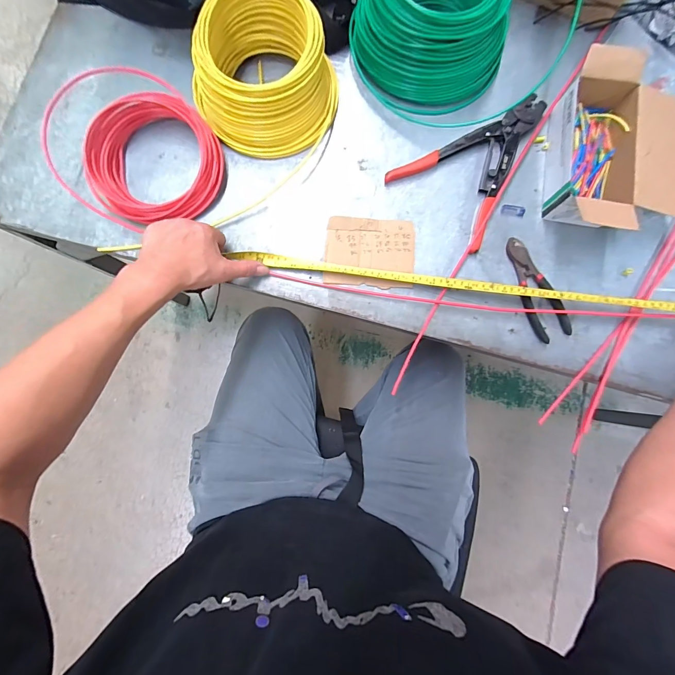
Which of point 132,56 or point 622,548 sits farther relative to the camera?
point 132,56

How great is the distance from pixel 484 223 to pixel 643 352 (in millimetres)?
290

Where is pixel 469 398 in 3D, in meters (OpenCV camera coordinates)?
(0.428, 0.198, 1.099)

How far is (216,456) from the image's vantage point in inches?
20.83

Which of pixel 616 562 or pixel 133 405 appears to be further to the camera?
pixel 133 405

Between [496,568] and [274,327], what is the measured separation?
39.39 inches

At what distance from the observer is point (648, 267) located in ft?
1.64

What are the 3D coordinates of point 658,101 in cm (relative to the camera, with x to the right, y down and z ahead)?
(43.8, -32.3, 46.2)

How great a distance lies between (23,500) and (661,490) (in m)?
0.61

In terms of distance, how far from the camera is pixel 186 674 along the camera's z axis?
209 millimetres

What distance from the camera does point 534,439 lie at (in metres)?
1.07

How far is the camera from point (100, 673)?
0.680ft

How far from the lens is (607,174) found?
49.4cm

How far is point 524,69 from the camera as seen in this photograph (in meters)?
0.54

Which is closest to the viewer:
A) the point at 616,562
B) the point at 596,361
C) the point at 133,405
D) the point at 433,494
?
the point at 616,562

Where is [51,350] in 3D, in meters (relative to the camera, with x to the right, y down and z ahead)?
(-0.263, 0.012, 0.310)

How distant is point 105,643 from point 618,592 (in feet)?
1.34

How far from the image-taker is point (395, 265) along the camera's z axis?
50.5 centimetres

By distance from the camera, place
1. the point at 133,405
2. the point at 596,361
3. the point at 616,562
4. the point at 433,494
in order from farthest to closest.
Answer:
1. the point at 133,405
2. the point at 433,494
3. the point at 596,361
4. the point at 616,562

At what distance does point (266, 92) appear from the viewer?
18.19 inches

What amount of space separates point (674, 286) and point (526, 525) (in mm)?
853

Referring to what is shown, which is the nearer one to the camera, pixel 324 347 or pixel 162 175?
pixel 162 175

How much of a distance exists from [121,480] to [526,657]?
113.1 cm
